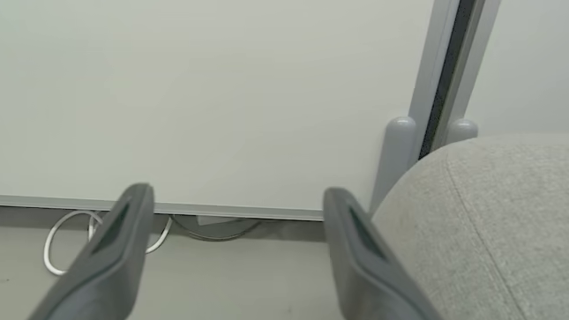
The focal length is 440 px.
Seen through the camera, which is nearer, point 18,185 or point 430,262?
point 430,262

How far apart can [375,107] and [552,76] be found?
224 millimetres

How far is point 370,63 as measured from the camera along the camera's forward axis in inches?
22.34

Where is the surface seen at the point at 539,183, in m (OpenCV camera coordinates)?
(0.146, 0.014, 0.262)

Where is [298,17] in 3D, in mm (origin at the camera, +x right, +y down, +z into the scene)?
(15, -173, 535)

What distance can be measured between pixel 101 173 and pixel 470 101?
1.751ft

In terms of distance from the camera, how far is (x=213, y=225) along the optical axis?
0.742 meters

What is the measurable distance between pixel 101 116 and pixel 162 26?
15.9 cm

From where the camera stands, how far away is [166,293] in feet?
2.007

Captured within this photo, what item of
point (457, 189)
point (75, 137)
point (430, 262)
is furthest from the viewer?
point (75, 137)

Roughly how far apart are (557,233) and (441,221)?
0.204 ft

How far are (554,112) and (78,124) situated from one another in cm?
65.3

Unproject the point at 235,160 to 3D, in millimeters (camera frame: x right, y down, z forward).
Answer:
(-74, 2, 631)

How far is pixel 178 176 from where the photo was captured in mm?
643

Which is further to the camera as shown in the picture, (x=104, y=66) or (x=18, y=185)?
(x=18, y=185)

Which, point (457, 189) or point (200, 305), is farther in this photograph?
point (200, 305)

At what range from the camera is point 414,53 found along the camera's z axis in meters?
0.563

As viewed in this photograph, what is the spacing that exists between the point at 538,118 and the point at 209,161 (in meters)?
0.456

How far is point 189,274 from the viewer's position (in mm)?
648

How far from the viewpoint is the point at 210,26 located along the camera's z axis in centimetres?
53.4

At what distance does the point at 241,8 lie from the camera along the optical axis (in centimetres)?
52.6

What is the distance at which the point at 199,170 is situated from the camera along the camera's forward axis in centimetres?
63.7

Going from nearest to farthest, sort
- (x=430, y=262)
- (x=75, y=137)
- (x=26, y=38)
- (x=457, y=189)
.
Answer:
(x=430, y=262) < (x=457, y=189) < (x=26, y=38) < (x=75, y=137)
